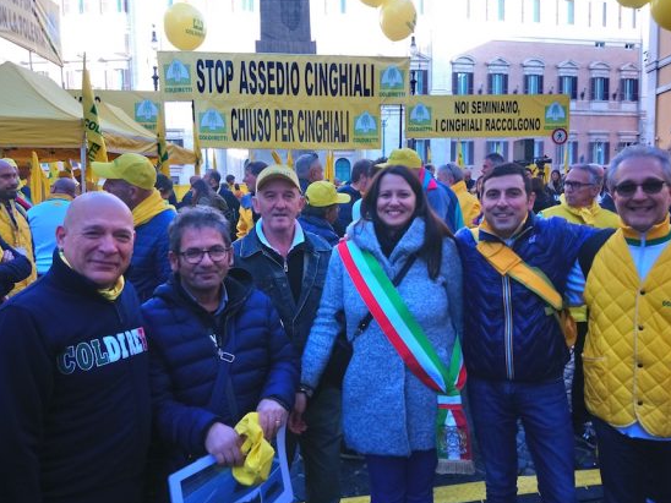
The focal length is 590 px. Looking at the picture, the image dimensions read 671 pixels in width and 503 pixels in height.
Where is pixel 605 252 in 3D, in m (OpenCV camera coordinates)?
(1.14, 0.00, 2.46)

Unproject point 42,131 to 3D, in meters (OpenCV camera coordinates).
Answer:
(-2.83, -1.16, 5.75)

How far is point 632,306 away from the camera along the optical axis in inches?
92.5

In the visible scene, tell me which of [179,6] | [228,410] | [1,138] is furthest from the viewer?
[179,6]

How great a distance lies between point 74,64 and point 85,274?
41.1 meters

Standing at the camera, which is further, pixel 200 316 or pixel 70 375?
pixel 200 316

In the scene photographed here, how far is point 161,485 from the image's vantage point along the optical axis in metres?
2.25

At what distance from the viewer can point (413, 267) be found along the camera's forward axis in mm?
2527

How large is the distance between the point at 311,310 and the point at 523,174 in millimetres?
1186

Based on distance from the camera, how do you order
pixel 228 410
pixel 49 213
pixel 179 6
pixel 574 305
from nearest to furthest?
1. pixel 228 410
2. pixel 574 305
3. pixel 49 213
4. pixel 179 6

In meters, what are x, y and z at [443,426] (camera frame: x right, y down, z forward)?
(0.46, 0.75, 2.50)

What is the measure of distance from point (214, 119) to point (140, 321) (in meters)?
5.11

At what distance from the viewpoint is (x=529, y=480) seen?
3681 millimetres

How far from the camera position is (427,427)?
2.50 meters

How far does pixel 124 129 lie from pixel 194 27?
607cm

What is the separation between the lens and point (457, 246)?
2.71m

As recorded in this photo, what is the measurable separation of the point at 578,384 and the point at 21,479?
2.60m

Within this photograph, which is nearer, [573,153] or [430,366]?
[430,366]

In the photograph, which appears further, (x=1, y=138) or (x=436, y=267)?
(x=1, y=138)

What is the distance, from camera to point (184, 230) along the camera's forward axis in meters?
2.21

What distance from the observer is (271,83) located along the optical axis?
681 cm

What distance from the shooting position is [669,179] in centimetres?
233

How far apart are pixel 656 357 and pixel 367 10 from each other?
131ft
